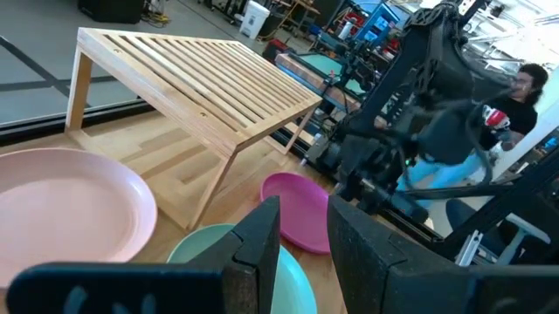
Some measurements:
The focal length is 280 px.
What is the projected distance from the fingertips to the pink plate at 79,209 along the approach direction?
Approx. 20.7 cm.
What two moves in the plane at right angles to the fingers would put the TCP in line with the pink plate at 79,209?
26.1 cm left, then 12.1 cm down.
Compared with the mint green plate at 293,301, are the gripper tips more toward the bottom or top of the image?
Top.
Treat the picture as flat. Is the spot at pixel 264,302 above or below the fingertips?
Below.
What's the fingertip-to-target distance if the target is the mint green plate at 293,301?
Approx. 32.4 cm.
